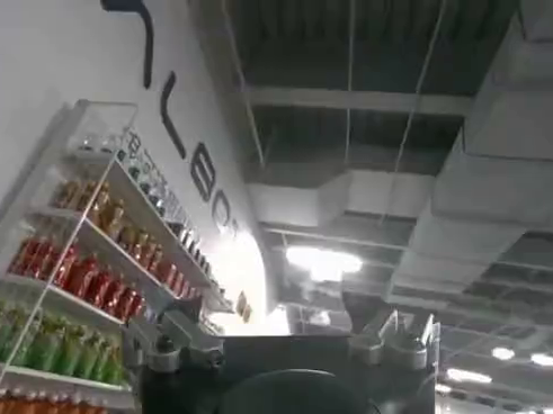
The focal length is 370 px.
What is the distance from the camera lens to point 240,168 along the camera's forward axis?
4.896m

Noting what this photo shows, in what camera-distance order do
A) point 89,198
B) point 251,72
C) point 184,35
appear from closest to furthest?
point 89,198 < point 184,35 < point 251,72

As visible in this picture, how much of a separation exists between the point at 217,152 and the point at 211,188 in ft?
1.307

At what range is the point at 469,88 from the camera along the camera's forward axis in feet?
11.605

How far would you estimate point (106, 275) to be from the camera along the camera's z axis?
1.949 m

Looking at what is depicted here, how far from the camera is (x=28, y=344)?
150.5 cm

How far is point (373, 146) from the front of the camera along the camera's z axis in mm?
5189

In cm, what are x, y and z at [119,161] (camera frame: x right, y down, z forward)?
(-75.1, -21.8, 175.4)

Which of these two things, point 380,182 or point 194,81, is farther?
point 380,182

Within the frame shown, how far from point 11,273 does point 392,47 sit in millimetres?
3887

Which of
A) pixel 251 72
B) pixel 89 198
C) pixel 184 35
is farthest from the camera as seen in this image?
pixel 251 72

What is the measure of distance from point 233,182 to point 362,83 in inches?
75.71

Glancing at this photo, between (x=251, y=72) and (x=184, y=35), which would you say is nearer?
(x=184, y=35)

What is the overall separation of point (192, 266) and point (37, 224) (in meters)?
1.519

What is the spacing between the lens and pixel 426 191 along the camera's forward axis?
5078 mm

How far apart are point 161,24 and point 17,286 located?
201.1 centimetres

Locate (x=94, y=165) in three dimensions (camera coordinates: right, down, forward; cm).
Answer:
(-89.9, -20.2, 179.3)

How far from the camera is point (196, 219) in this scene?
12.487 ft

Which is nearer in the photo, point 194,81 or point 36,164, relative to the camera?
point 36,164

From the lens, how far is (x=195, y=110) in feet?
11.074

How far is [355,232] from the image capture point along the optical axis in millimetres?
6173

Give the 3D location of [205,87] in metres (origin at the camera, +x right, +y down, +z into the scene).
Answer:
(-0.673, -1.128, 3.506)

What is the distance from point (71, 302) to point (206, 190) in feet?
7.857
